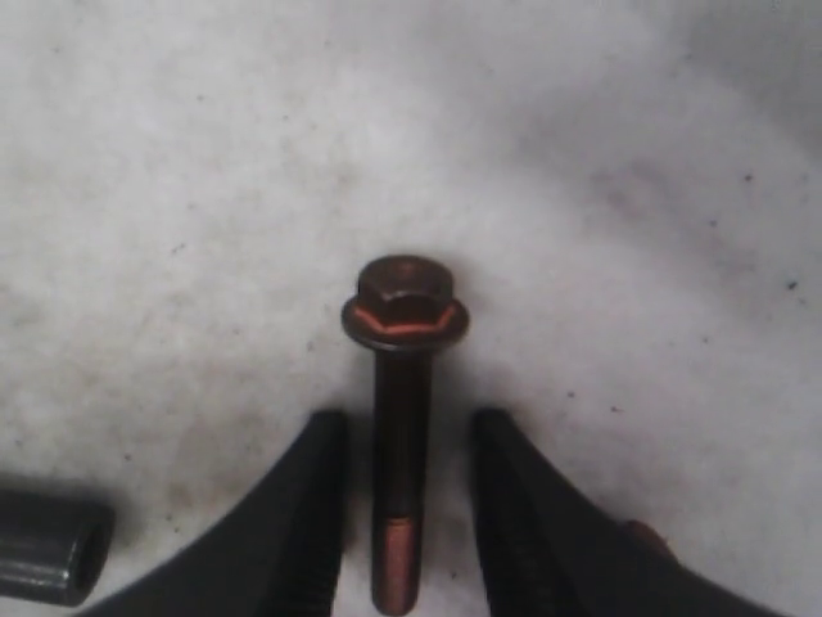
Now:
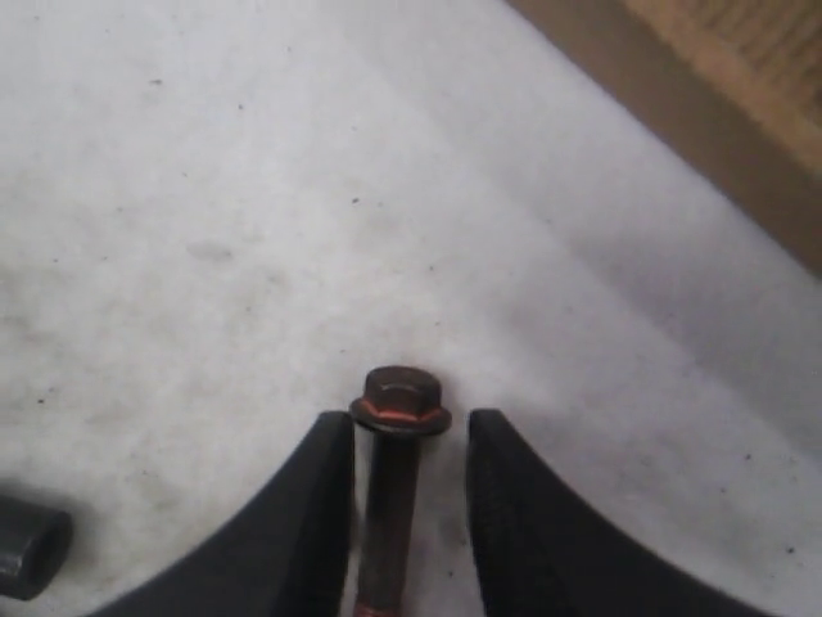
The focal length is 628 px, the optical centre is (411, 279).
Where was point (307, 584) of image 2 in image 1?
on the gripper
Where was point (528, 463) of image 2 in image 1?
on the gripper
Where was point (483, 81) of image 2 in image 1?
out of view
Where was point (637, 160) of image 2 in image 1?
out of view
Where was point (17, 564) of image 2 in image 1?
moved
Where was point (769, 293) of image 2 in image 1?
out of view
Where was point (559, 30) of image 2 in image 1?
out of view
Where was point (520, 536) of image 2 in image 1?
on the gripper
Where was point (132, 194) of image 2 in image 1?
out of view
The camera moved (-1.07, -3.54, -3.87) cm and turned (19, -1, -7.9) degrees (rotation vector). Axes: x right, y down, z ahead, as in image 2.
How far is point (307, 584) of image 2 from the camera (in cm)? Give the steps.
Match in image 1: it moves with the camera, so can't triangulate
Depth ~ 7.0 cm
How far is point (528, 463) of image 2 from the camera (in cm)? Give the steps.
Match in image 1: it moves with the camera, so can't triangulate
Depth ~ 9.4 cm
